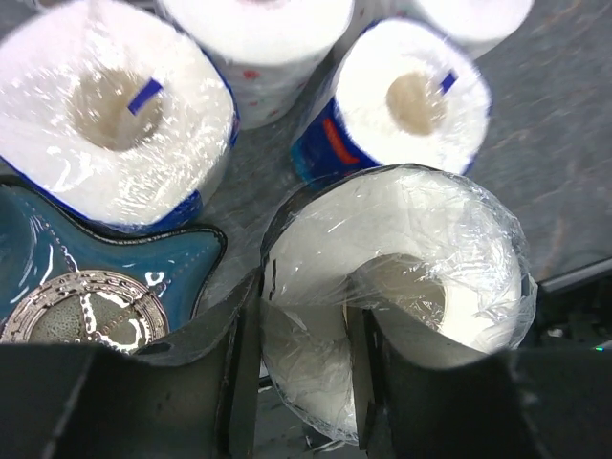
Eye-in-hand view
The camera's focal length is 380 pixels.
distance camera to the blue star-shaped dish near column 87, row 288 - 10.1 inches
distance camera to the spot at column 206, row 232 - 10.1 inches
distance camera to the spot at column 285, row 79 - 8.7 inches
distance camera to the spot at column 272, row 336 - 5.2 inches
distance camera to the spot at column 89, row 283 - 10.2 inches
